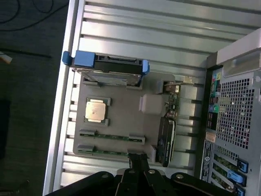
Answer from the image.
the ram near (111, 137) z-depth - 358 mm
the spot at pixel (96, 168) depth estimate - 376 mm
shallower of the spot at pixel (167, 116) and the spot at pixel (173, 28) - the spot at pixel (167, 116)
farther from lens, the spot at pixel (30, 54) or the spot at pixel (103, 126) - the spot at pixel (30, 54)
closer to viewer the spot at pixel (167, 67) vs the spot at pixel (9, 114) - the spot at pixel (167, 67)
